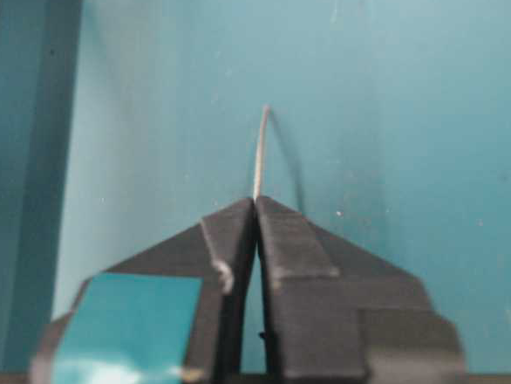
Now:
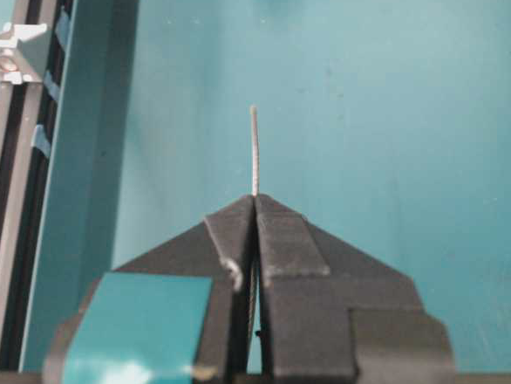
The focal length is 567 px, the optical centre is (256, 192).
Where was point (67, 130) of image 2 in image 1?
[5, 22]
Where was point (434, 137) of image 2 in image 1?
[481, 26]
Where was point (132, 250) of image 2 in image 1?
[91, 173]
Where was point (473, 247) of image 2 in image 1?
out of view
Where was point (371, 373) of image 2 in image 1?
on the gripper
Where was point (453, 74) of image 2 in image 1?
out of view
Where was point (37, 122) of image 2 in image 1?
out of view
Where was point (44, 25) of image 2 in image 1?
out of view
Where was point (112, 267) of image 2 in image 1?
[66, 196]
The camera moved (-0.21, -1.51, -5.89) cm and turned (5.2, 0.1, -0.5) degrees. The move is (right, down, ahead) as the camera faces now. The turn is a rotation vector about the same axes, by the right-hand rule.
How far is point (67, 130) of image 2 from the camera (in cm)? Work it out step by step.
Same point in image 1: (5, 22)
Lens distortion: small
Without the rotation = (5, 22) rotated by (-5.2, -0.1, 0.5) degrees = (11, 75)
Parallax in x = 11 − 67 = -56 px
Pixels from centre = 11 − 256 = -245 px
Depth = (focal length × move right − pixels from centre × move ahead) / parallax = (567 × (-0.21) − (-245) × (-5.89)) / (-56) = (-119.07 − 1443.05) / (-56) = -1562.12 / (-56) = 27.9 cm
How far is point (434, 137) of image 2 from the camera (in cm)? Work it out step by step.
Same point in image 1: (481, 26)
Lens distortion: small
Without the rotation = (481, 26) rotated by (-5.2, -0.1, 0.5) degrees = (476, 83)
Parallax in y = 83 − 137 = -54 px
Pixels from centre = 83 − 192 = -109 px
Depth = (focal length × move down − pixels from centre × move ahead) / parallax = (567 × (-1.51) − (-109) × (-5.89)) / (-54) = (-856.17 − 642.01) / (-54) = -1498.18 / (-54) = 27.7 cm
